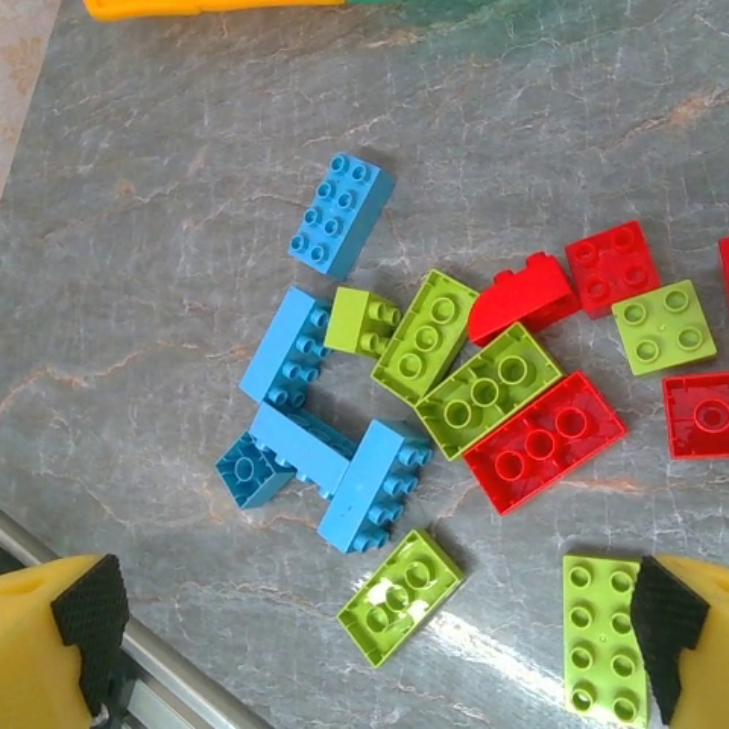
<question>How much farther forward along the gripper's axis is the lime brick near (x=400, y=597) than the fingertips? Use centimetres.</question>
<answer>14.1 cm</answer>
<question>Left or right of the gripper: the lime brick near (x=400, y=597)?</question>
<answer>right</answer>
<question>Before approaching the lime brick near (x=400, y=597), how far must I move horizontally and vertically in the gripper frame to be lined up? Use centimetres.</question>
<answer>right by 1.2 cm / down by 15.9 cm</answer>
